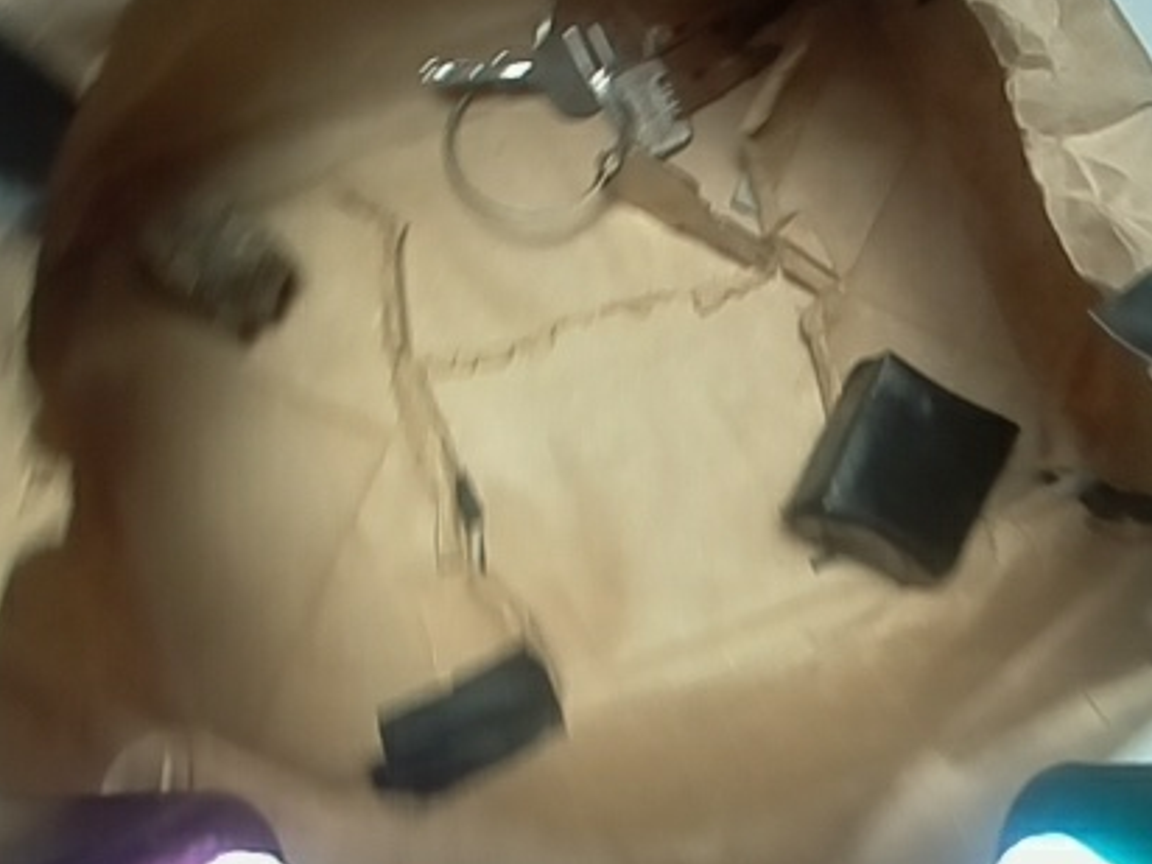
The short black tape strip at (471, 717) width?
~2.4cm
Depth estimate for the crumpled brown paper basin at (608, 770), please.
~23.7cm
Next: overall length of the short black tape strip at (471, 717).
~5.6cm
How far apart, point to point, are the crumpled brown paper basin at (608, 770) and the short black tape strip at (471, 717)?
~4.1cm
